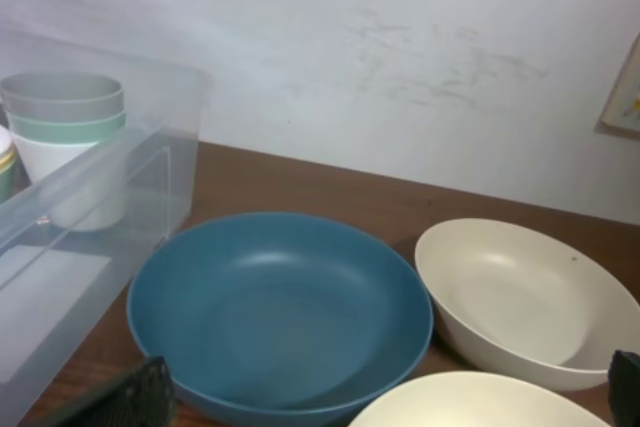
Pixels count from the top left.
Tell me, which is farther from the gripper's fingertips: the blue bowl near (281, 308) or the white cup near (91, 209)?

blue bowl

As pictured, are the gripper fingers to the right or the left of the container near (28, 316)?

right

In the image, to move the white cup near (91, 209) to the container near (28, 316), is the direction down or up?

down

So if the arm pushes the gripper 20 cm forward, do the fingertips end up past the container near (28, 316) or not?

Yes.

